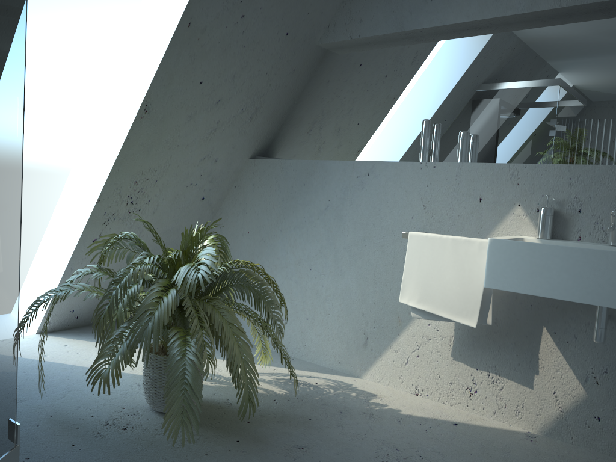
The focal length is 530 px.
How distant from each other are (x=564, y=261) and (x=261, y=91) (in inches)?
77.1

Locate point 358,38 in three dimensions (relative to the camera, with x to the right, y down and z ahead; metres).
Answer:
(0.28, -1.09, 3.00)

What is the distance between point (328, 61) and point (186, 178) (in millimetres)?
1136

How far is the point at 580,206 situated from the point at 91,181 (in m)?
2.52

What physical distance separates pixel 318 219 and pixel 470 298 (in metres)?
1.10

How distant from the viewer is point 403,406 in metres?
2.66

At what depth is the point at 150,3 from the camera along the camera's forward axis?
8.70ft

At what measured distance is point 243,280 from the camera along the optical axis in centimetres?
249

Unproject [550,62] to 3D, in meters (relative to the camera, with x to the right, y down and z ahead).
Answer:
(1.13, -0.78, 2.49)

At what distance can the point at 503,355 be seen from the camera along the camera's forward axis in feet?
8.29

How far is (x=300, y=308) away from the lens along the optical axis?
3293 millimetres

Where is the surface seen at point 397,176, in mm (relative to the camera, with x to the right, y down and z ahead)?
(479, -292, 2863)

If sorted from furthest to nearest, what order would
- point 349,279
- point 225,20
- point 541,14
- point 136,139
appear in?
point 349,279
point 136,139
point 225,20
point 541,14

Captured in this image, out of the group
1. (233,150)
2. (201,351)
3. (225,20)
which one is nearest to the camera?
(201,351)

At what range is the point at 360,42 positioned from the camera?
3.08m

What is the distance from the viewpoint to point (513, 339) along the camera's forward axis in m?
2.50

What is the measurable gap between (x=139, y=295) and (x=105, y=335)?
0.51 m

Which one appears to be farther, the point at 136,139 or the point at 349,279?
the point at 349,279

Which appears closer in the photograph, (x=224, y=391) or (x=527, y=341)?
(x=527, y=341)

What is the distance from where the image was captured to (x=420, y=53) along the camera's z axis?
2898 mm

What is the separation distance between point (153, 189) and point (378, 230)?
1.36m

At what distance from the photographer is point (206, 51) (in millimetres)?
2729

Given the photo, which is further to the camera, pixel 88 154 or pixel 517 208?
pixel 88 154
